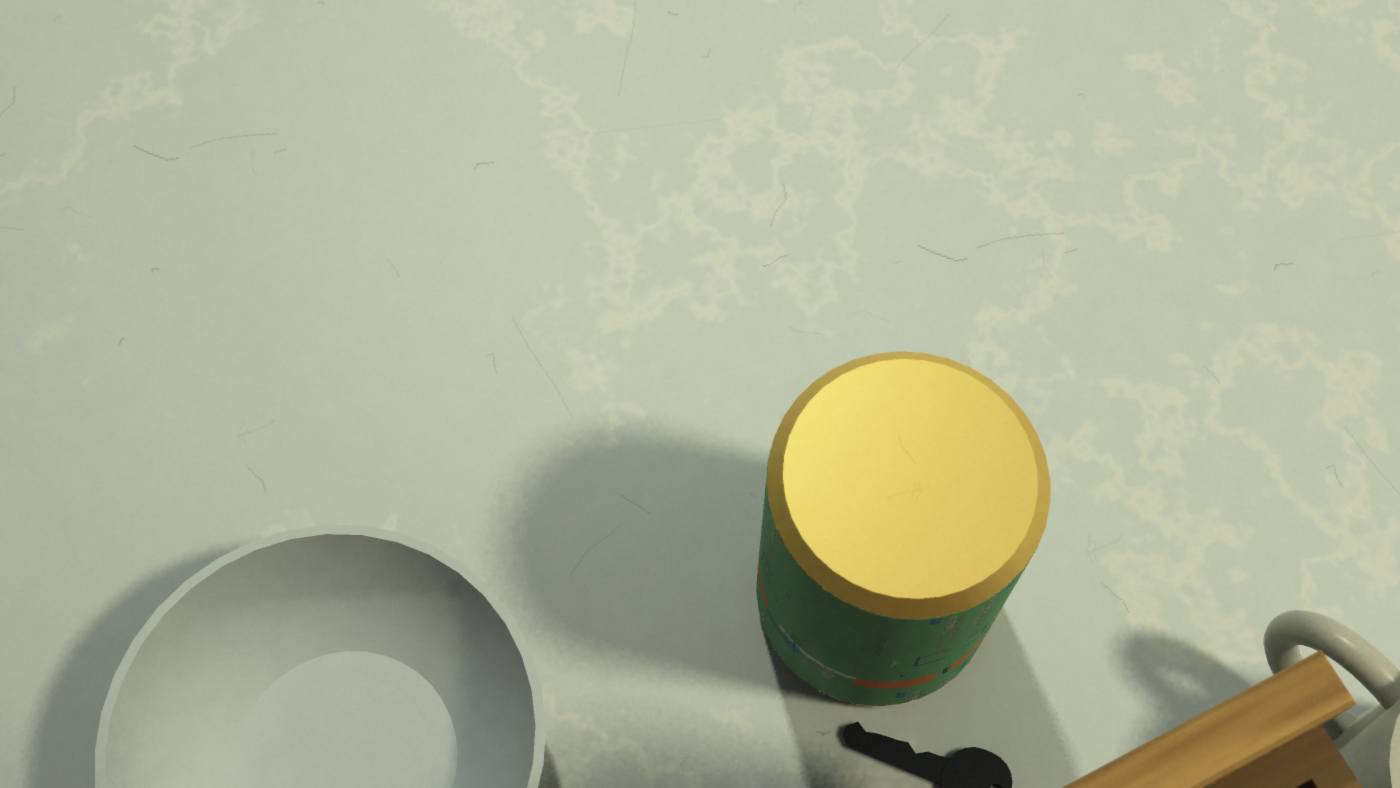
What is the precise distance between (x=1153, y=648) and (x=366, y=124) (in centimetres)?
32.5

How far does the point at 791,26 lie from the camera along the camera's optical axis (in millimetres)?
627

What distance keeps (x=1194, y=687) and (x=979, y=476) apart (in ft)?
0.46

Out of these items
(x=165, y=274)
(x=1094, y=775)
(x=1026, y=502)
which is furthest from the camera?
(x=165, y=274)

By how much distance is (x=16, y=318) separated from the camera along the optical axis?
0.58 m

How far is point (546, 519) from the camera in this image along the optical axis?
1.816ft

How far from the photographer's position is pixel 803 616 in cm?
47.0

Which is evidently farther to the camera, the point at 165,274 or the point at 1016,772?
the point at 165,274

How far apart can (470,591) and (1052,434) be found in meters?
0.20

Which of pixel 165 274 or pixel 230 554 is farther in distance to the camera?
pixel 165 274

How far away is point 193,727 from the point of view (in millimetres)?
514

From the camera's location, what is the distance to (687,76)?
0.62 metres

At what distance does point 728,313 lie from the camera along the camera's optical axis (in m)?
0.58

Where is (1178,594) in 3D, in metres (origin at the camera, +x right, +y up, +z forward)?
(0.152, -0.064, 0.543)

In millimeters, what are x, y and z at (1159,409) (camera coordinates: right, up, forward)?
(153, -5, 567)

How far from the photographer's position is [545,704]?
53.0 cm

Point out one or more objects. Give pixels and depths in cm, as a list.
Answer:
- can [896, 524]: 43.7 cm

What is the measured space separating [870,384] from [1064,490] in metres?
0.13
